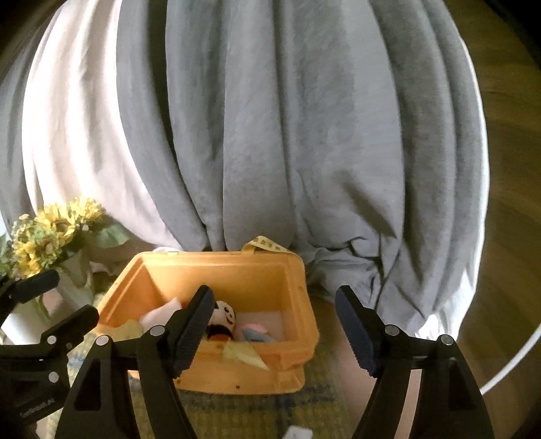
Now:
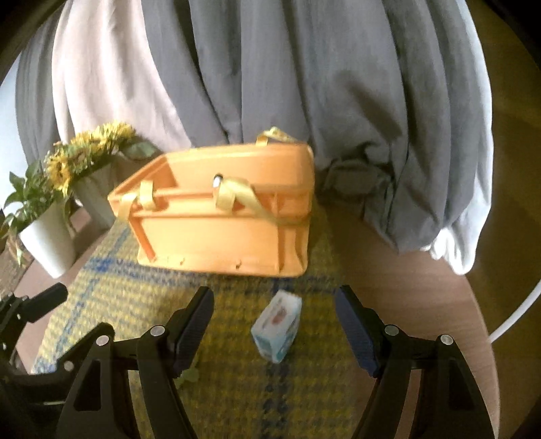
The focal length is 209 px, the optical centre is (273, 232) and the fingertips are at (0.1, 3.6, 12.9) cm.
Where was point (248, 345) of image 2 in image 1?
out of view
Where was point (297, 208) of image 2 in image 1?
[302, 359]
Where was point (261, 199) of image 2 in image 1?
[266, 359]
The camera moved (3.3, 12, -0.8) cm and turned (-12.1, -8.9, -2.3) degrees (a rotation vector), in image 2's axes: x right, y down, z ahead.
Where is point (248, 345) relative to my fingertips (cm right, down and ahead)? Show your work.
In image 1: out of view, so can't triangulate
Estimated depth ≈ 21.5 cm
Right of the camera ≈ -3.0 cm
Down from the camera ≈ 13.1 cm
From the fingertips = (right, down, depth) − fingertips = (-3.0, 13.1, 21.5) − (0.1, 3.6, 12.9) = (-3.1, 9.5, 8.6) cm
Would the fingertips close on that exact spot? no
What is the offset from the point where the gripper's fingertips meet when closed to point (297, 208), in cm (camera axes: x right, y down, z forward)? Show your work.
In image 1: (302, 359)
Lens distortion: too large to triangulate
Estimated depth ≈ 22.0 cm
Right of the camera = (x − centre x) × depth ÷ focal length = (297 − 273) × 22.0 ÷ 209 = 2.5 cm
Down from the camera = (y − centre y) × depth ÷ focal length = (208 − 232) × 22.0 ÷ 209 = -2.5 cm
From the fingertips = (right, down, depth) − fingertips = (2.5, -2.5, 22.0) − (0.1, 3.6, 12.9) = (2.4, -6.1, 9.1) cm
Would the fingertips close on that exact spot? no
